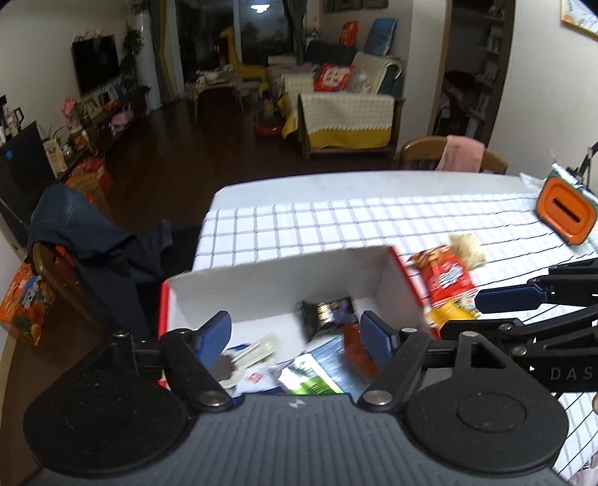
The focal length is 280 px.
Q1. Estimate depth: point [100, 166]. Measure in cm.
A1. about 184.8 centimeters

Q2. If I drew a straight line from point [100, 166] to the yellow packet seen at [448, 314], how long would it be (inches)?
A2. about 98.7 inches

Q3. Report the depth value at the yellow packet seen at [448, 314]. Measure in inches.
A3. about 14.4 inches

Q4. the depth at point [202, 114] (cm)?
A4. about 317.0 centimeters

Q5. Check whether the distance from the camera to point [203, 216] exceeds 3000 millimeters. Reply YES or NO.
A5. NO

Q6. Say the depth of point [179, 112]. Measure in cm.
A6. about 335.2 centimeters

